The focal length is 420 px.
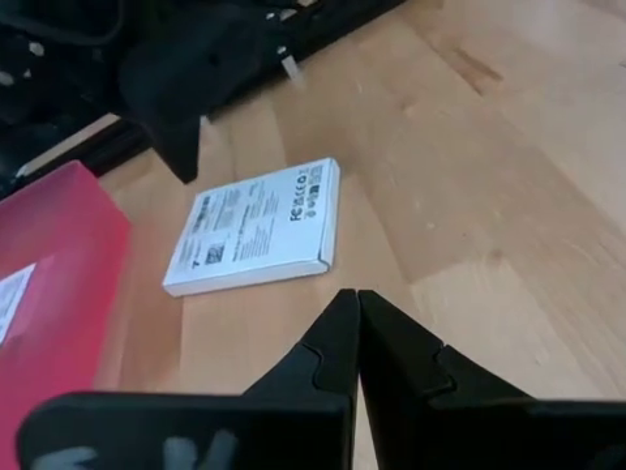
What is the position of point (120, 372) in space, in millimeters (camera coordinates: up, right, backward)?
(-88, -123, -266)

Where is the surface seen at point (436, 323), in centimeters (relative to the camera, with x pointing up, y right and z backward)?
(-4.1, 5.7, -19.5)

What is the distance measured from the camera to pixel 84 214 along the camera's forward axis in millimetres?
322

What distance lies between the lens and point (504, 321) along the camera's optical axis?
0.18m

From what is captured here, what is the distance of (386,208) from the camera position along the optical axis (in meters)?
0.25

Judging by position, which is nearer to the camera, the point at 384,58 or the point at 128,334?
the point at 128,334

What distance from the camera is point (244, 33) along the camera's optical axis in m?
0.18

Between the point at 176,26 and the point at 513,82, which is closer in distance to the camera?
the point at 176,26

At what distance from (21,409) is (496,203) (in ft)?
0.90

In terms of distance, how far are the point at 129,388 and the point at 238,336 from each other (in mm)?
78

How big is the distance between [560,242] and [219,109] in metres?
0.36

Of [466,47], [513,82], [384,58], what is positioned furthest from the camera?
[384,58]

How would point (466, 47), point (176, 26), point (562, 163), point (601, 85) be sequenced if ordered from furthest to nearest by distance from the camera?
point (466, 47) → point (601, 85) → point (562, 163) → point (176, 26)

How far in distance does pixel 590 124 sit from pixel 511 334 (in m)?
0.13

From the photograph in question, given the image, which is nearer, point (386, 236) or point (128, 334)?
point (386, 236)

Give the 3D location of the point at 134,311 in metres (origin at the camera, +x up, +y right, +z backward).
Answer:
(-0.054, -0.127, -0.298)

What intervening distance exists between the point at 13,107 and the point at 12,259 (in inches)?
10.32

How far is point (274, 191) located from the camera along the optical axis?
0.28m

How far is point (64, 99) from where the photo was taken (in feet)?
0.67

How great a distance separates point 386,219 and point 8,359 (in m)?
0.22

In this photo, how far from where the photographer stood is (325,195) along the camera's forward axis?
263 mm

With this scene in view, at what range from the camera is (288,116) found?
375 mm

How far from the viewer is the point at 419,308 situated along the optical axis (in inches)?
8.01
